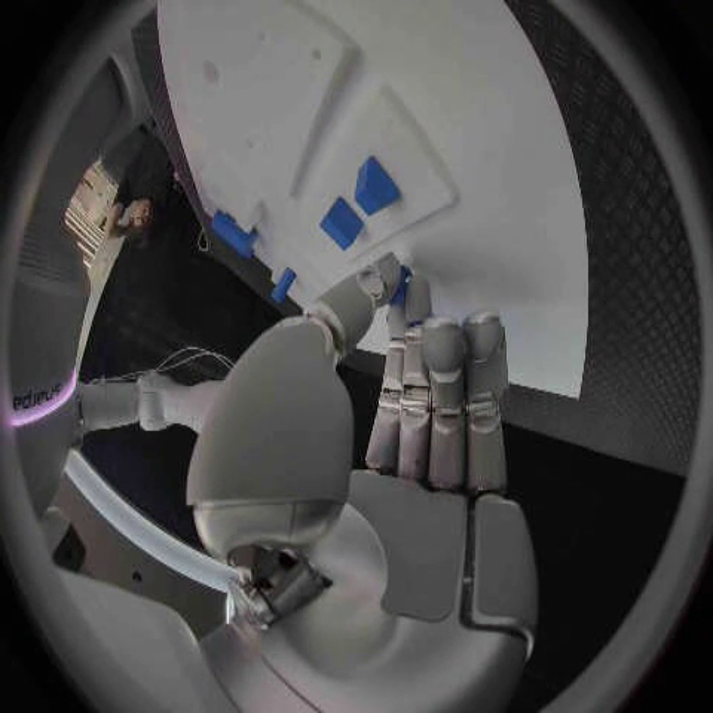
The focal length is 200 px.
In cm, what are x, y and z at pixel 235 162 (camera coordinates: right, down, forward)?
(-10.4, -13.1, 11.9)

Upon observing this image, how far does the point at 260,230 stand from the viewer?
0.722 feet

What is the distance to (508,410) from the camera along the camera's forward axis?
228 mm

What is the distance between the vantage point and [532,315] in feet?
0.320

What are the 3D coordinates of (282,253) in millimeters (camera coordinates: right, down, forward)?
(-97, -105, 231)

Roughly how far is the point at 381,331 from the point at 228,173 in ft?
0.775

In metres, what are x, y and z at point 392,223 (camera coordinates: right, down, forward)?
(0.019, -0.060, 0.103)

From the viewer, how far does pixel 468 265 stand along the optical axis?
0.104 m

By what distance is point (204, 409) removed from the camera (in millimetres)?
406

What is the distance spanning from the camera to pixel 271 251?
0.255 metres

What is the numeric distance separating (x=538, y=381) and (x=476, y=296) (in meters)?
0.097

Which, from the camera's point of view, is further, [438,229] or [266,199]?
[266,199]

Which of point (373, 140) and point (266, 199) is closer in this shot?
point (373, 140)

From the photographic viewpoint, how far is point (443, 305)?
149 mm

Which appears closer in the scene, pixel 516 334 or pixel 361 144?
pixel 361 144

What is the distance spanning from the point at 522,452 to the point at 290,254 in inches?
15.15

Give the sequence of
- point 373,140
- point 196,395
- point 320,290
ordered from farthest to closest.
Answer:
point 196,395 → point 320,290 → point 373,140

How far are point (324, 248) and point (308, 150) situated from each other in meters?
0.085

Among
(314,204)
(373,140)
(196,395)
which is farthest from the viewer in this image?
(196,395)

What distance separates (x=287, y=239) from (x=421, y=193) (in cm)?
16.8

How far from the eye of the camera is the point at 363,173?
0.078 meters

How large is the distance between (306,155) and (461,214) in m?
0.091

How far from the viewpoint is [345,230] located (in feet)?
0.357
